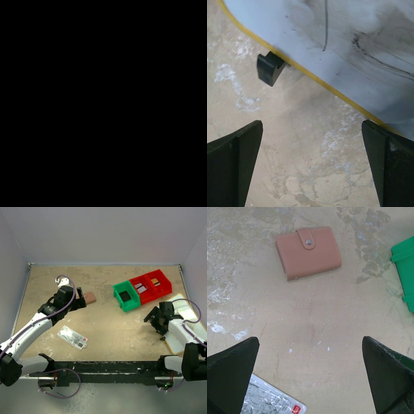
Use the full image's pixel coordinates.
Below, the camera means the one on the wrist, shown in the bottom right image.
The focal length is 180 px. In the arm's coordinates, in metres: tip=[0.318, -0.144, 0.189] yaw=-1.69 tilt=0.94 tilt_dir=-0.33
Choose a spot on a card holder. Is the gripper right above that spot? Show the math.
Card holder: pixel (308, 252)
Spot straight below the gripper: (285, 331)
Error right in the image ≈ 0.032 m
Error up in the image ≈ 0.137 m
Image right, in the arm's axes = (cos(yaw), sin(yaw)) = (cos(-1.69), sin(-1.69)) = (-0.119, -0.993)
Image up, in the arm's axes = (-sin(yaw), cos(yaw)) = (0.993, -0.119)
Move = error right · image right + error up · image up = 0.032 · (-0.119, -0.993) + 0.137 · (0.993, -0.119) = (0.132, -0.048) m
Goal = tip + move = (0.318, -0.144) + (0.132, -0.048) = (0.450, -0.192) m
Distance to move = √(0.132² + (-0.048)²) = 0.140 m
Lined up (within 0.02 m)? 0.140 ≥ 0.02, so no
